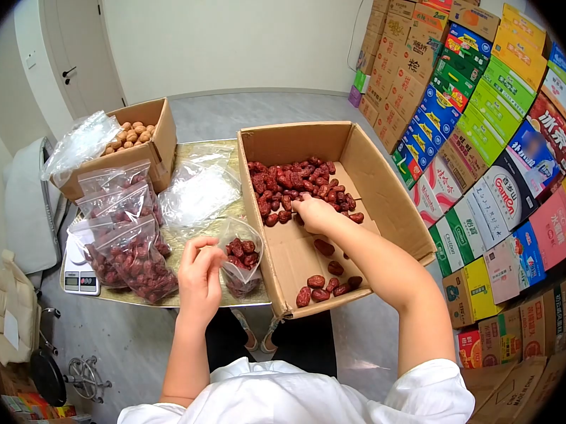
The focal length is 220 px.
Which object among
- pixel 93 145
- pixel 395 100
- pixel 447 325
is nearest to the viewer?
pixel 447 325

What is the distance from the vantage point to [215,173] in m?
0.61

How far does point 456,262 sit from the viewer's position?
1.11m

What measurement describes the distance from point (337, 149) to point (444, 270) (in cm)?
131.7

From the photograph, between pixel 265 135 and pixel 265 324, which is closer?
pixel 265 135

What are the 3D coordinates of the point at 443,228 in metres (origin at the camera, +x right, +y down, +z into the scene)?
(1.169, 0.119, 1.266)

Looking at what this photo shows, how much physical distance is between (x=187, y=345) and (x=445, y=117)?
73.58 inches

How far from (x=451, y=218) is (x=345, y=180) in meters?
1.16

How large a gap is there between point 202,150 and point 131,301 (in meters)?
0.51

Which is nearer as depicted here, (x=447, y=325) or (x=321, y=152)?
(x=447, y=325)

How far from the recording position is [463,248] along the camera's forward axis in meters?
1.06

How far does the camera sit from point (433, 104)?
1.25 meters

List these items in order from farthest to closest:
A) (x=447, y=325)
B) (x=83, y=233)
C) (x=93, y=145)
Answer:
(x=93, y=145)
(x=83, y=233)
(x=447, y=325)

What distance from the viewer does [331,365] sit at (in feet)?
1.85

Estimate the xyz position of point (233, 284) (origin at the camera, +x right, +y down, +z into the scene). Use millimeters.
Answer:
(-102, 151, 424)

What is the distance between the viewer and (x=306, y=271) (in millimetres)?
477

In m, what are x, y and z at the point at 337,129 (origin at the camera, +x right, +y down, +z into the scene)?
(0.155, -0.234, 0.571)

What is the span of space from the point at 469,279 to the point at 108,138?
6.327ft

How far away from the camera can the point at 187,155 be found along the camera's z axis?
64.8 cm

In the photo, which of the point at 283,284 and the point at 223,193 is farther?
the point at 223,193

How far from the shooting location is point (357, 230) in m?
0.36

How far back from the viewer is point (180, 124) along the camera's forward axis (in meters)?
1.95

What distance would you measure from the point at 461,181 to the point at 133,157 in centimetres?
168.5
